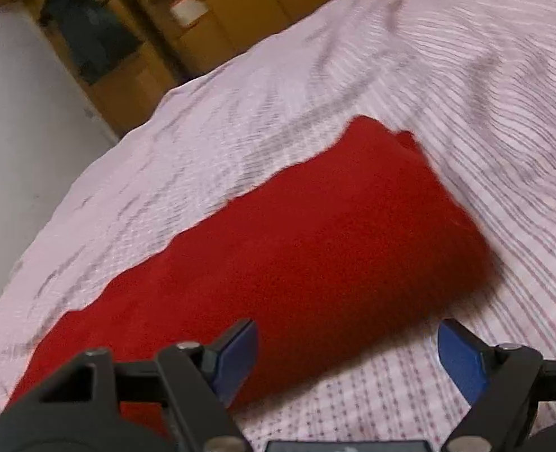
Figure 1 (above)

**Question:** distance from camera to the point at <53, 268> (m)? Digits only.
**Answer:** 0.72

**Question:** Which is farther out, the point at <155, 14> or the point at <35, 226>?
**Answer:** point at <155, 14>

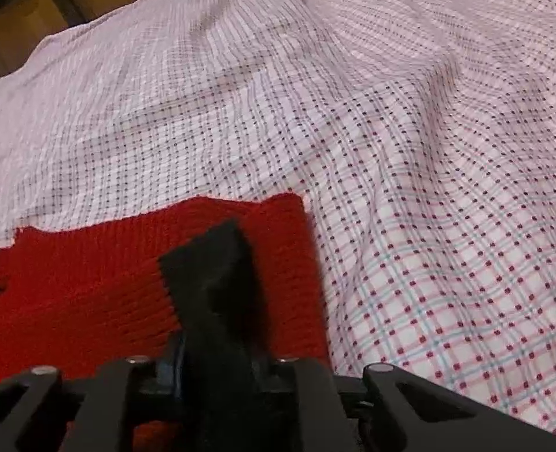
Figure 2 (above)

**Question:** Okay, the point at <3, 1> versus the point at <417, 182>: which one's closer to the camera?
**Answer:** point at <417, 182>

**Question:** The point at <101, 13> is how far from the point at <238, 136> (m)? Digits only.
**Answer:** 2.77

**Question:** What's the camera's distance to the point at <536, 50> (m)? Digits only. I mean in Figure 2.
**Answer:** 0.21

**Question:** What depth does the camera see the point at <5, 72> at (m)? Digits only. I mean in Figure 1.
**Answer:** 2.54

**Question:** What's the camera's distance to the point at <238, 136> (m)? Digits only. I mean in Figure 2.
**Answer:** 0.25

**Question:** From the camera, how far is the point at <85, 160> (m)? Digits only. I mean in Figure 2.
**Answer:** 0.29

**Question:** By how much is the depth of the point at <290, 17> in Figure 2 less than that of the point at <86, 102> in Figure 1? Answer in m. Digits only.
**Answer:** 3.02

